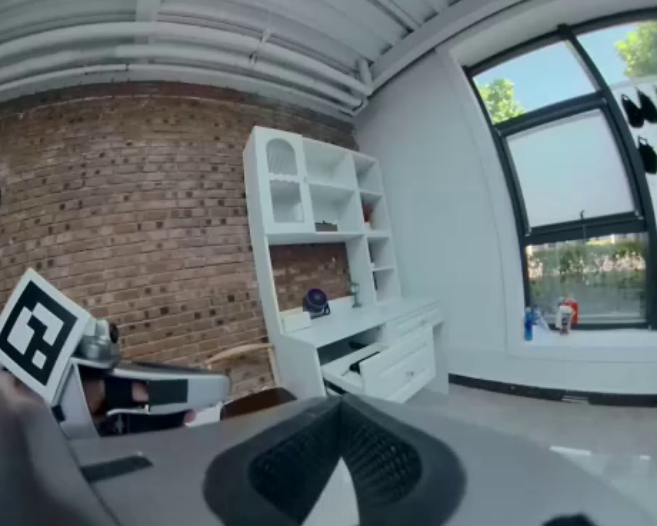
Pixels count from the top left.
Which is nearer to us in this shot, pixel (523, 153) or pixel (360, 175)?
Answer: pixel (523, 153)
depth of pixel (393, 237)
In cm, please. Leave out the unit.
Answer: 174.2
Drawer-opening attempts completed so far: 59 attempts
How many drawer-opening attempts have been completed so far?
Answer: 59 attempts
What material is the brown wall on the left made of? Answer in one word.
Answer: Brick
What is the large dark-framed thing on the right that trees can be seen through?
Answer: A window
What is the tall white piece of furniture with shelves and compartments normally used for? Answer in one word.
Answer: Storage
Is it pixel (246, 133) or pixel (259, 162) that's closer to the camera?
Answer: pixel (259, 162)
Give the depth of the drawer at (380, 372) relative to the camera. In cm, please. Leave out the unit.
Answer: 58.3
